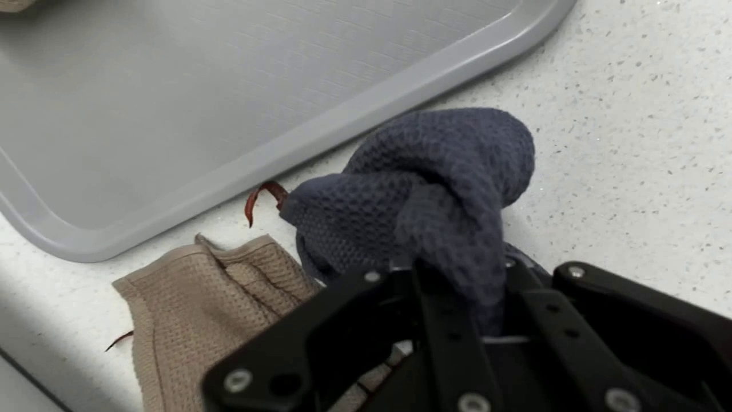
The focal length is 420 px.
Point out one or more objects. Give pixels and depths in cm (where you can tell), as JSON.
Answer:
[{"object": "brown cloth", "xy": [194, 327], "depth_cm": 31.2}, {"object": "thin reddish strip", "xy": [281, 195]}, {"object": "bunched dark blue cloth", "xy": [446, 155], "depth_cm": 13.3}]

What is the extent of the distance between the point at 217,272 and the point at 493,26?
0.224 metres

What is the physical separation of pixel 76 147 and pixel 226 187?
4.57 inches

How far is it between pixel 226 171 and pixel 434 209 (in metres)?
0.187

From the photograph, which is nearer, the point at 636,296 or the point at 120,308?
the point at 636,296

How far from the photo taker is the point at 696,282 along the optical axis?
0.889ft

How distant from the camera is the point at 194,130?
0.276m

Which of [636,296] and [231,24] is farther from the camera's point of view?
[231,24]

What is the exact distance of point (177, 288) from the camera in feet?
0.993

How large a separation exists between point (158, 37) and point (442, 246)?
23.3 cm

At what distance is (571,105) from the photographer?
9.59 inches

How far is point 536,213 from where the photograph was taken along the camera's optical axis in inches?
10.59

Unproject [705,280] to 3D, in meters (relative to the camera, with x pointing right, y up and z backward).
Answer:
(0.217, -0.051, -0.270)

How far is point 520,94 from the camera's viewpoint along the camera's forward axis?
0.805ft

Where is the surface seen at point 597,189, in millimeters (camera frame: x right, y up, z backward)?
(141, 7, -258)

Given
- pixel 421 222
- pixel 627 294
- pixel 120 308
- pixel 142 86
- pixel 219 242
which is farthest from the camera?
pixel 120 308

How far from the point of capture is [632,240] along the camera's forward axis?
0.267 metres

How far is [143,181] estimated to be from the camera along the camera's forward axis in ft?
0.962
